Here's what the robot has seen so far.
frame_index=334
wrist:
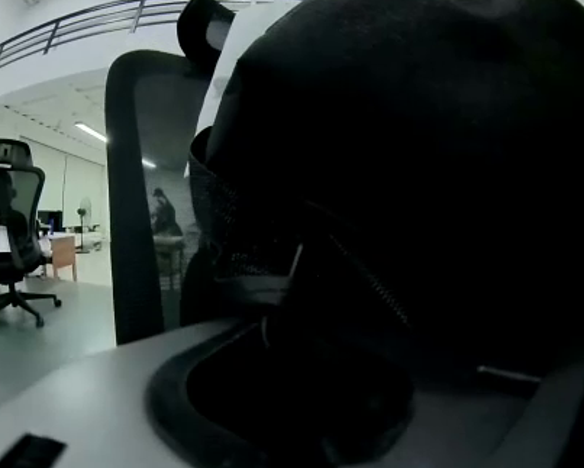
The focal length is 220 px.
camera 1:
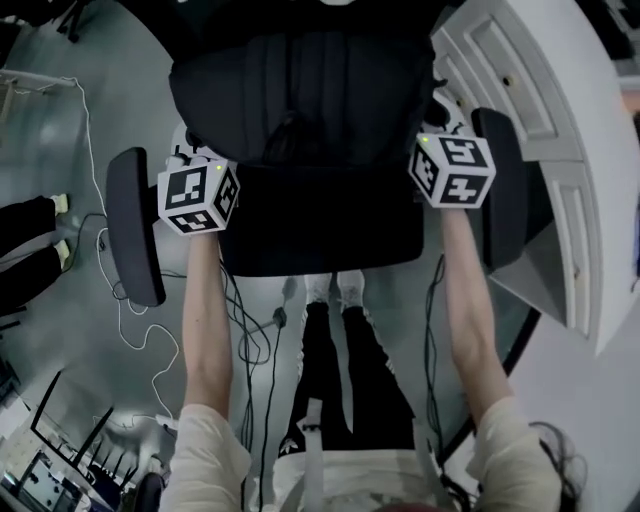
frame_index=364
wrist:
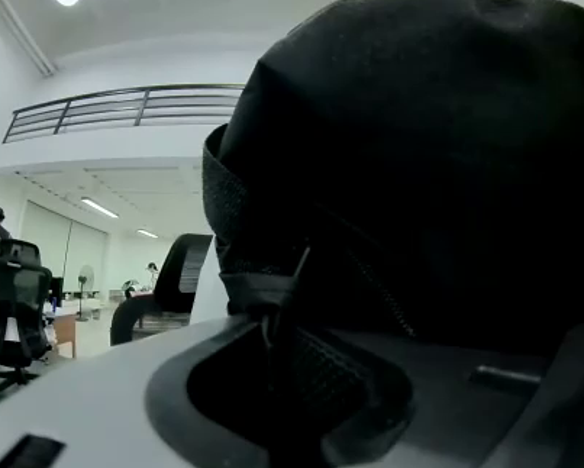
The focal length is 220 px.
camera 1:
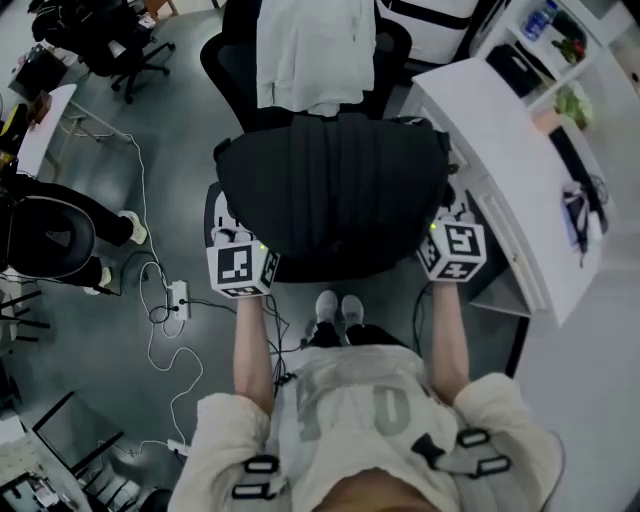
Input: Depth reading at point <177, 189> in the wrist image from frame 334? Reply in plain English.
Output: Point <177, 189> in the wrist image from frame 334 has a depth from the camera of 20 cm.
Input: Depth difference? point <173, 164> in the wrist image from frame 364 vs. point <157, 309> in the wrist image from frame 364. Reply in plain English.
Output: The camera's distance to point <173, 164> in the wrist image from frame 364 is greater than its distance to point <157, 309> in the wrist image from frame 364 by 196 cm.
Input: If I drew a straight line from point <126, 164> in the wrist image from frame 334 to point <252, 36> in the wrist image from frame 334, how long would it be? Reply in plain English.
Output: Point <126, 164> in the wrist image from frame 334 and point <252, 36> in the wrist image from frame 334 sit about 22 cm from each other.
